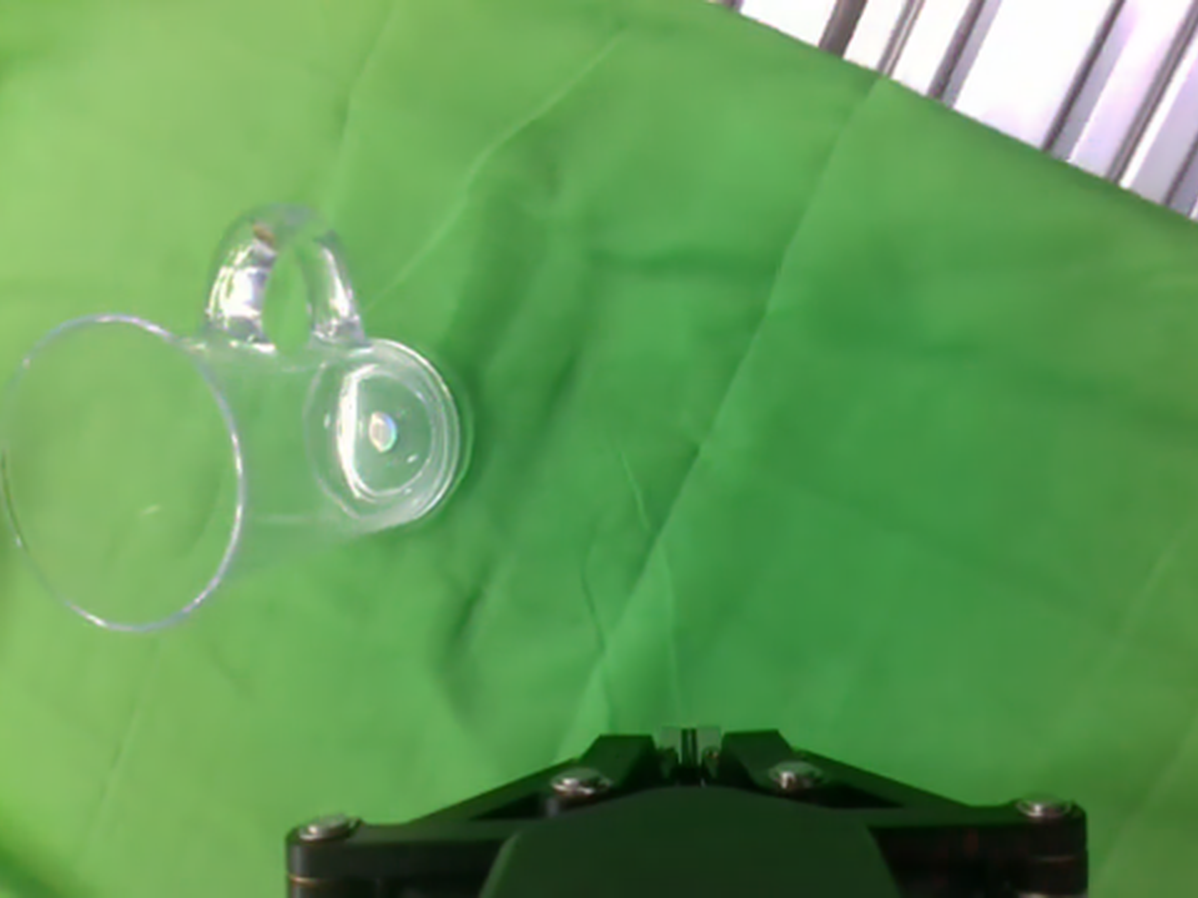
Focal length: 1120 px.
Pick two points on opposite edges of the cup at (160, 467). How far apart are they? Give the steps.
Real size ≈ 13.6 cm
Endpoints: (23, 548), (381, 339)
Apparent size = √((381 − 23)² + (548 − 339)²) = 415 px
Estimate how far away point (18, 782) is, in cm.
52.6
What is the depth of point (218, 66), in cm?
44.7
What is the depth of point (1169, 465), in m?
0.351
